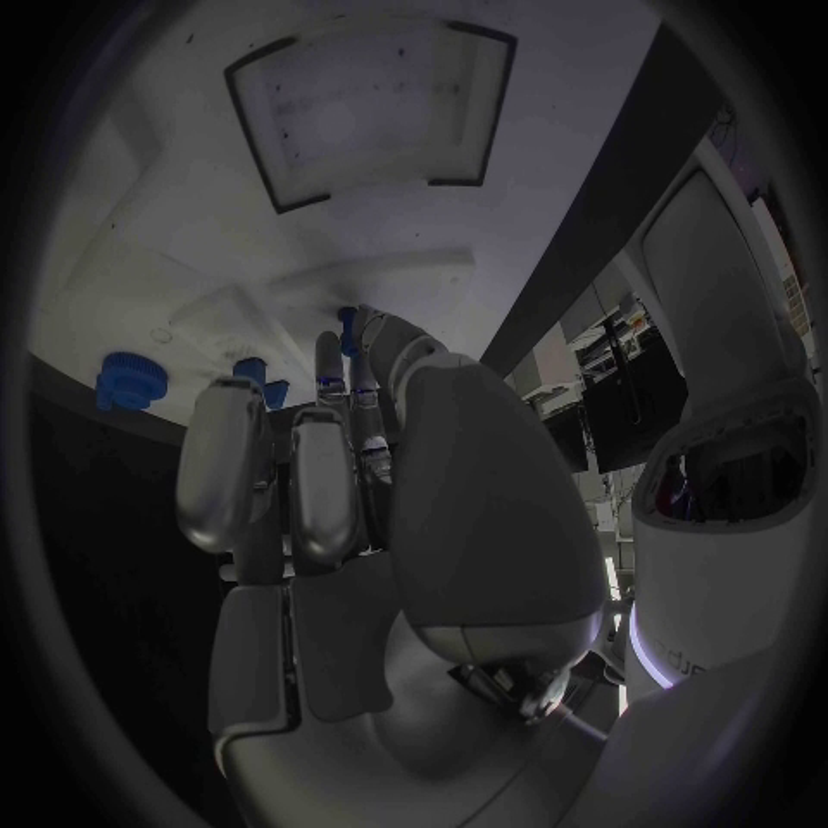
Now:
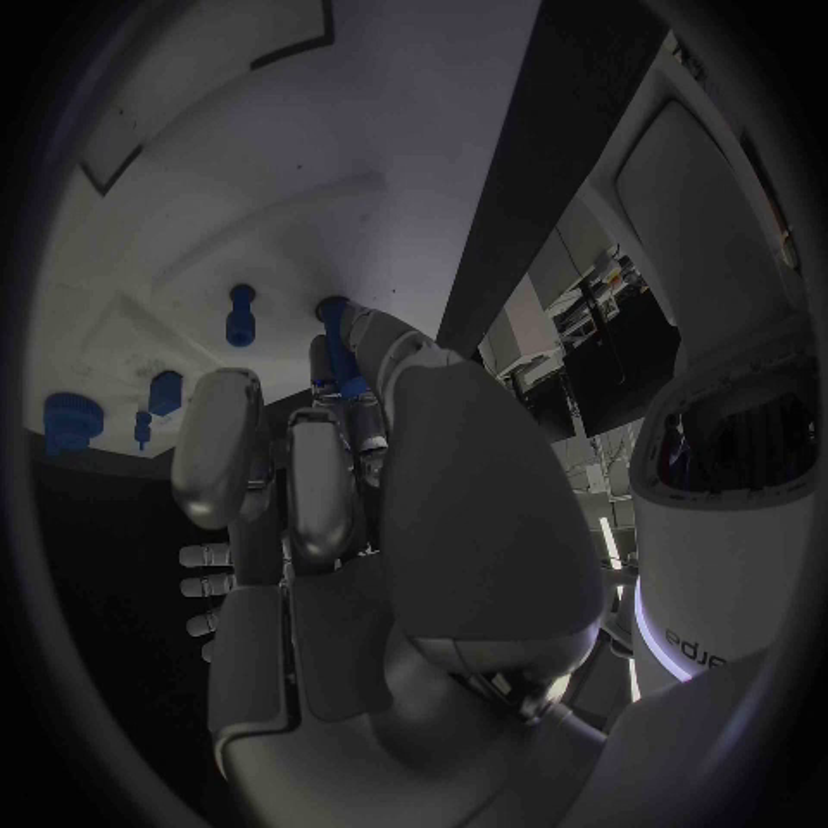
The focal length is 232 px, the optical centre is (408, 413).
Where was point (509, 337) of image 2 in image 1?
[532, 367]
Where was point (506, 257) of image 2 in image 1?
[543, 312]
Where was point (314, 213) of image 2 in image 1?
[420, 272]
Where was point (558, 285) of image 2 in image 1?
[583, 321]
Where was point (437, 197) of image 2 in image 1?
[502, 271]
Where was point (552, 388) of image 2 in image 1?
[569, 420]
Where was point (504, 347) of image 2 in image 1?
[527, 376]
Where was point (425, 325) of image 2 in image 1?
[470, 355]
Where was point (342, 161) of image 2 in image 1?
[448, 241]
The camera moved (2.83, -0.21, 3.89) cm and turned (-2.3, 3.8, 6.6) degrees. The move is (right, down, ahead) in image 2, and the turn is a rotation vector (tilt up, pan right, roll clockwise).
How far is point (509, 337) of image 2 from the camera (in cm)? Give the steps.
Same point in image 1: (532, 367)
Lens distortion: too large to triangulate
Estimated depth ≈ 137.1 cm
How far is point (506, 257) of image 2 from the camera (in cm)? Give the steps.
Same point in image 1: (543, 312)
Lens distortion: too large to triangulate
Estimated depth ≈ 14.8 cm
